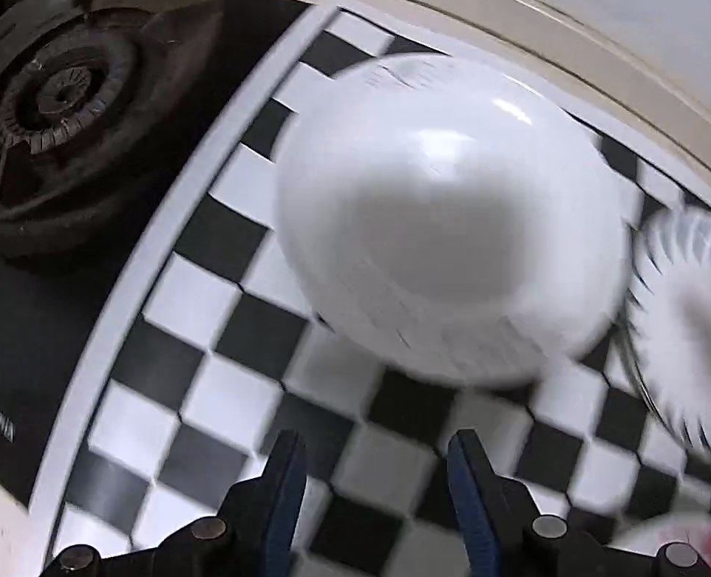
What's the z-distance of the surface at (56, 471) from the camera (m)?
0.231 meters.
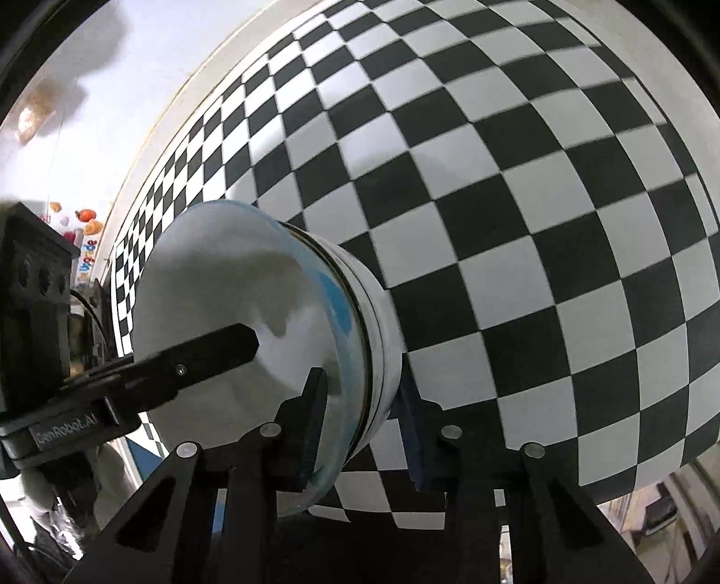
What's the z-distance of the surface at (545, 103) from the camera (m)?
0.115 meters.
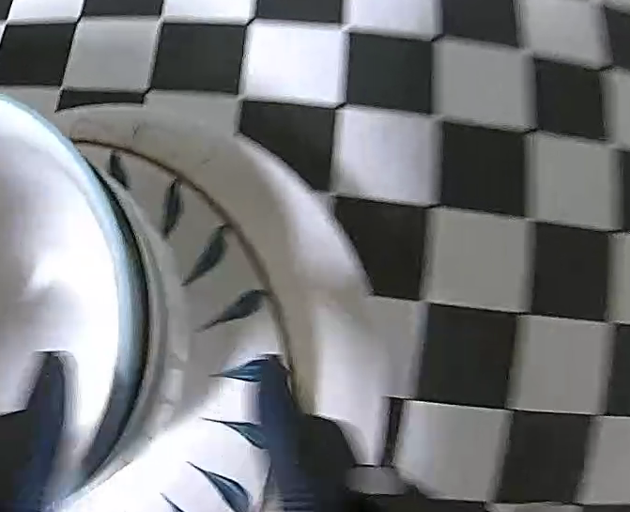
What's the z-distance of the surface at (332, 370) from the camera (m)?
0.193 meters.
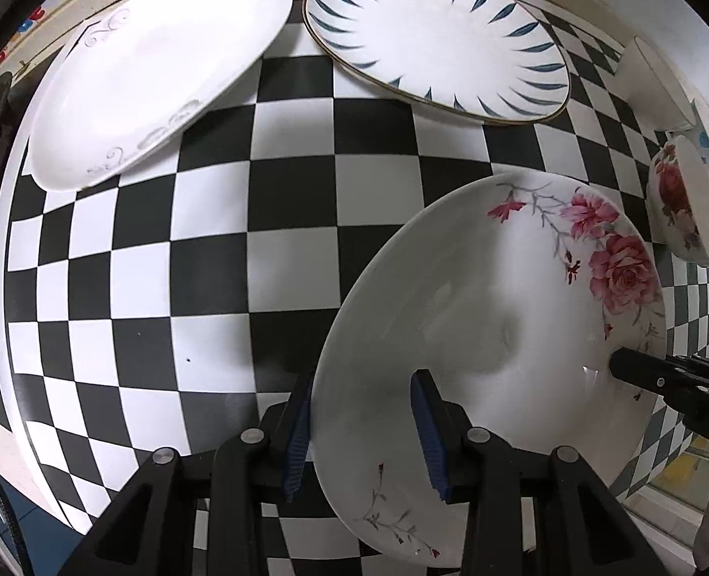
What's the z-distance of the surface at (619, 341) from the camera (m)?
0.137 meters.
